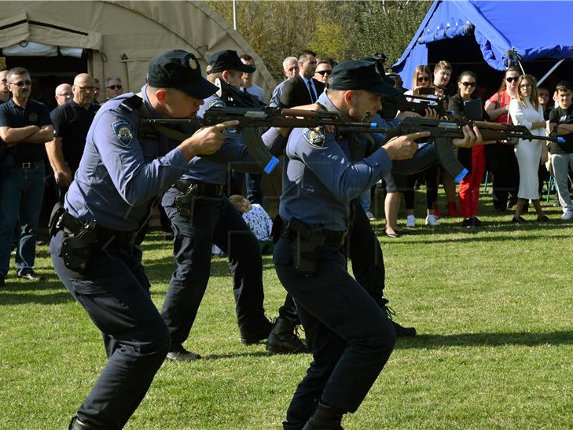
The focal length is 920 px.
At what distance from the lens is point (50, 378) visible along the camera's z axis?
6.51 metres

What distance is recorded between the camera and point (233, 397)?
19.4 ft

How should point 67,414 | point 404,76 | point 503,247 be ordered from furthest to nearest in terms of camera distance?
point 404,76, point 503,247, point 67,414

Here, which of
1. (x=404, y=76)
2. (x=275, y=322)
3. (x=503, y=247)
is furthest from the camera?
(x=404, y=76)

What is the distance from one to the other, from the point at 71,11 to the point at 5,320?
729 cm

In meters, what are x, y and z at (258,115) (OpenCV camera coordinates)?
(-0.15, -0.54, 4.99)

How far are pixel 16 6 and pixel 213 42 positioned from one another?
309cm

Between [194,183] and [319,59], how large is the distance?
230 inches

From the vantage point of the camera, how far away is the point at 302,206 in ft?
16.1

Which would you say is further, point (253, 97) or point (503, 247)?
point (503, 247)

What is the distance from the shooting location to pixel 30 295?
967 centimetres

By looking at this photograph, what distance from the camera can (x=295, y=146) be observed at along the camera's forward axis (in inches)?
190

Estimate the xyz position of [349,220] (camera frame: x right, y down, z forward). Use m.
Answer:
(0.34, 0.03, 5.05)

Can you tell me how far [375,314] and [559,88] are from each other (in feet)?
35.0

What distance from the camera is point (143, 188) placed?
437 cm

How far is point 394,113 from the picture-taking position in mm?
5491

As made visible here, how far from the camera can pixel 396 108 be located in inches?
214

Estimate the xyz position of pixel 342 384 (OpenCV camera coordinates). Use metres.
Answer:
(0.28, 0.86, 4.67)

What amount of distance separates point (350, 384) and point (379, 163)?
113 cm

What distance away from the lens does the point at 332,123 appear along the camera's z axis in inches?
188

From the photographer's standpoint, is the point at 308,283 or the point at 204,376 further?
the point at 204,376

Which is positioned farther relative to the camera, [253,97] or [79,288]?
[253,97]

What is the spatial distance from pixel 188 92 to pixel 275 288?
513 centimetres
